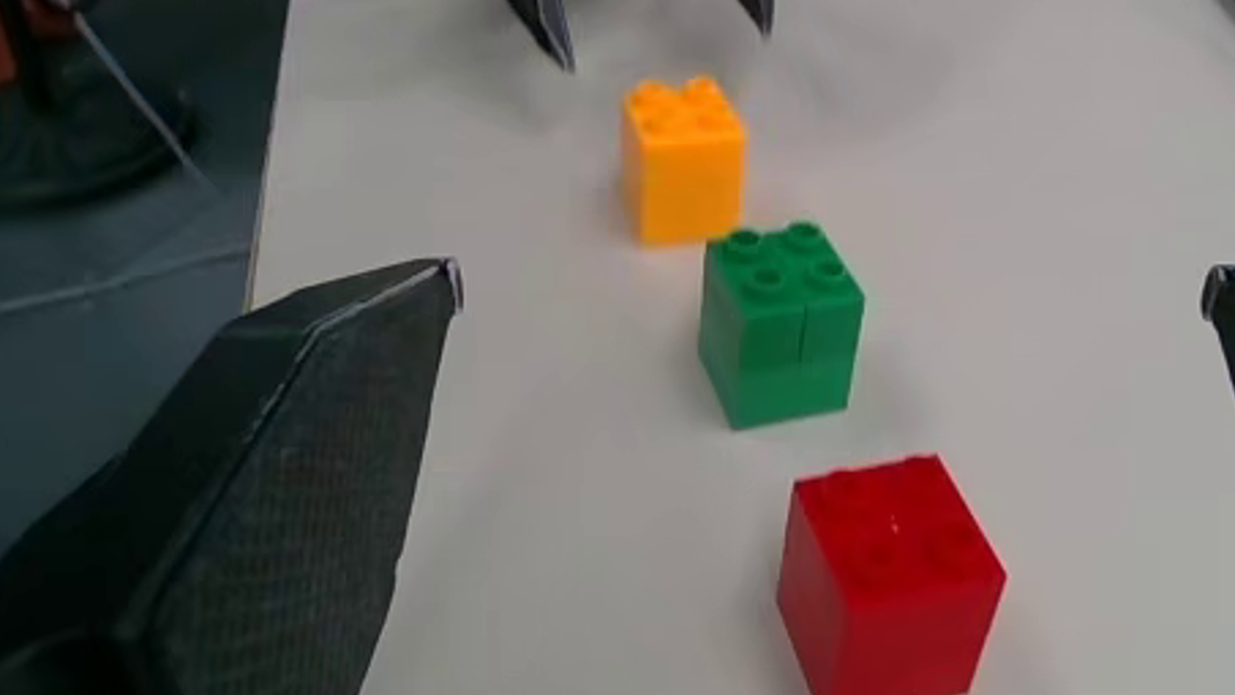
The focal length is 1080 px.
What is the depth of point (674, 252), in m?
0.321
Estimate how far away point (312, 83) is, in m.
0.380
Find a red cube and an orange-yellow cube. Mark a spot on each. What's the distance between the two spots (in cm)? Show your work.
Red cube: pixel (887, 592), depth ≈ 18.5 cm
Orange-yellow cube: pixel (682, 134), depth ≈ 30.3 cm
Difference across the image ≈ 9.9 cm
Depth difference = 30.3 − 18.5 = 11.8 cm
Distance = √(difference across the image² + depth difference²) = √(9.9² + 11.8²) = 15.4 cm
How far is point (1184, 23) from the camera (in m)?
0.504
